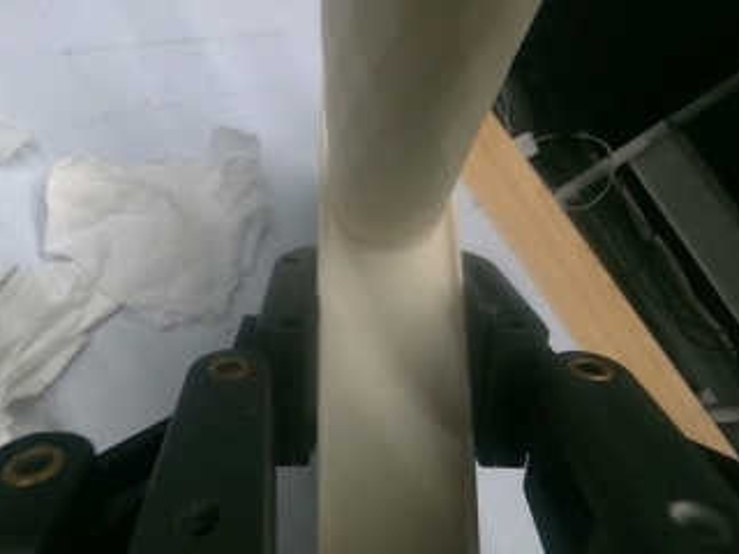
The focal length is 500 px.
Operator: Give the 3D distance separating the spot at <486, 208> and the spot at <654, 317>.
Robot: Around 155.7 cm, point to point.
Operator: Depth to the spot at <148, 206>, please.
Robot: It's 16.8 cm away.
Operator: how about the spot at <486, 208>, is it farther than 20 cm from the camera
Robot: yes
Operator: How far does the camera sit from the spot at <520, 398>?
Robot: Approximately 8.1 cm.
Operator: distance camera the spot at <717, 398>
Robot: Roughly 150.7 cm.
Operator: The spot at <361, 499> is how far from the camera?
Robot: That's 7.9 cm.
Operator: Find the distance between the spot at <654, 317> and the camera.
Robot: 160.1 cm, roughly.
